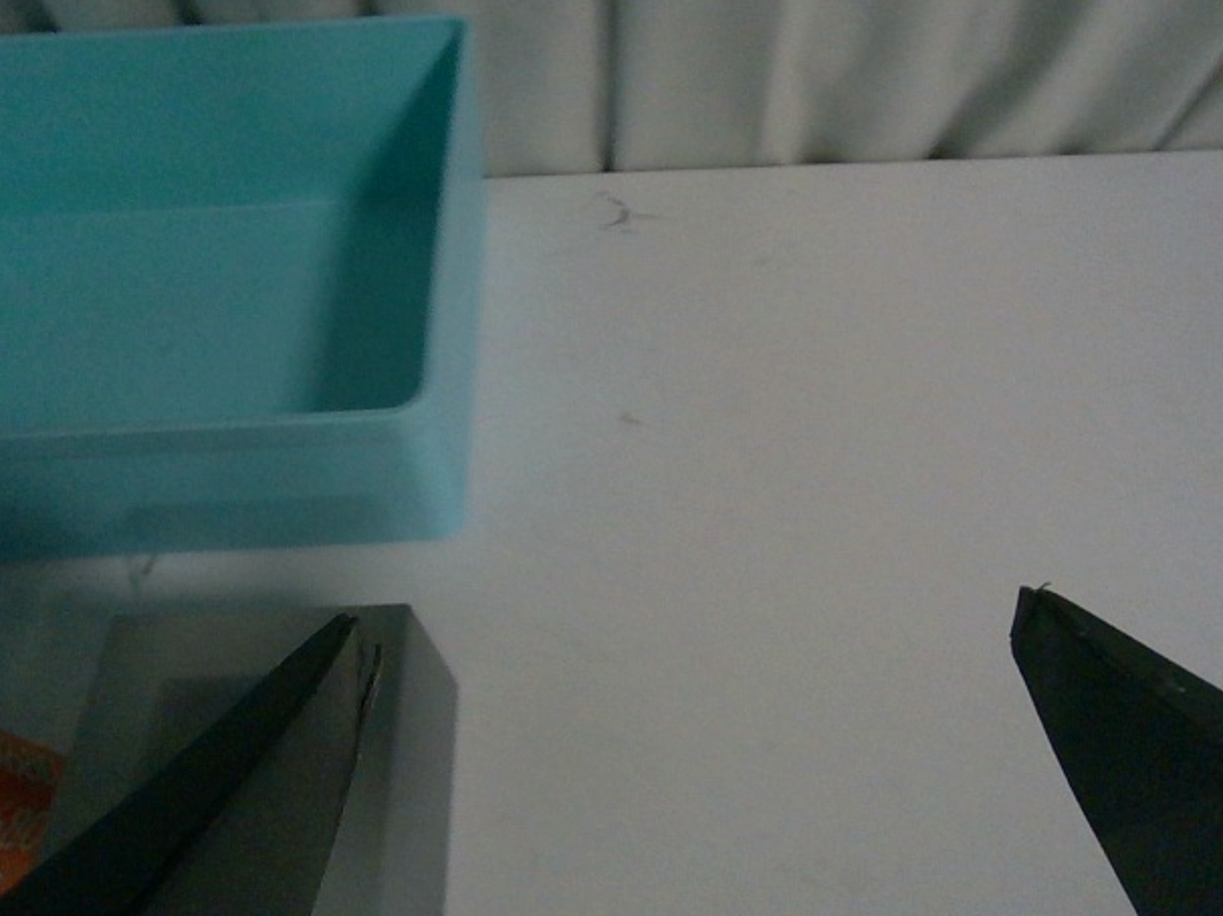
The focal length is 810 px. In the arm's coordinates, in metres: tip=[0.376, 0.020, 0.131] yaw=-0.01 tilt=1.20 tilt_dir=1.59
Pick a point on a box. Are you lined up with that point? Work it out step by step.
Box: pixel (216, 229)
Going straight down, the gripper lands at: (641, 907)
Gap right in the picture: about -0.231 m
Gap up in the picture: about 0.327 m
Picture right, in the arm's axes = (cos(yaw), sin(yaw)) = (cos(-0.01), sin(-0.01)) = (1.000, -0.010)
Picture up, in the arm's axes = (-sin(yaw), cos(yaw)) = (0.010, 1.000)
Move = gap right * picture right + gap up * picture up = -0.231 * (1.000, -0.010) + 0.327 * (0.010, 1.000) = (-0.228, 0.329) m
New position = tip + move = (0.376, 0.020) + (-0.228, 0.329) = (0.148, 0.349) m
Length of the move = sqrt((-0.228)^2 + 0.329^2) = 0.400 m
Lined up (within 0.02 m)? 0.400 >= 0.02, so no
